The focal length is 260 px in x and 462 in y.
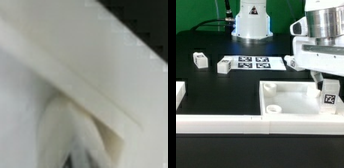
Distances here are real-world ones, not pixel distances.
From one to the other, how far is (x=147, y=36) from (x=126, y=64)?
0.034 m

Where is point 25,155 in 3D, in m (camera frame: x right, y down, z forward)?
(-0.032, 0.022, 0.144)

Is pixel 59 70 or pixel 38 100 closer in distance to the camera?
pixel 59 70

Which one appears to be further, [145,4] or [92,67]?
[145,4]

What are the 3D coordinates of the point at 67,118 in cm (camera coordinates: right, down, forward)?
(-0.6, 0.7, 9.9)

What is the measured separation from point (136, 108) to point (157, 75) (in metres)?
0.013

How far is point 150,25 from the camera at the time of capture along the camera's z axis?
0.481ft

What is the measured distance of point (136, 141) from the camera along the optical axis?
0.127 meters

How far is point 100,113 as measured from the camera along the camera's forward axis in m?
0.121

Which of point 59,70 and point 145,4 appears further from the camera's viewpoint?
point 145,4

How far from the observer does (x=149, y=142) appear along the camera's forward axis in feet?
0.421

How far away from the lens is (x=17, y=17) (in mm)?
109

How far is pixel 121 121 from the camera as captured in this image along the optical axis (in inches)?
4.88

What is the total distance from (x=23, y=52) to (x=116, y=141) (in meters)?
0.051

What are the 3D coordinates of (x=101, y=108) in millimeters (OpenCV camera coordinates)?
(8, 6, 121)

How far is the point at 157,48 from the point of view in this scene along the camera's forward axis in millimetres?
150

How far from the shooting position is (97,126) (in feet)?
0.426

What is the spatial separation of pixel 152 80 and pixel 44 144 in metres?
0.055

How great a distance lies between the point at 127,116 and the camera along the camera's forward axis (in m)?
0.124

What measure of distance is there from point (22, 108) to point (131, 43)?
6.1cm

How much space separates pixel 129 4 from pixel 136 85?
0.106 feet
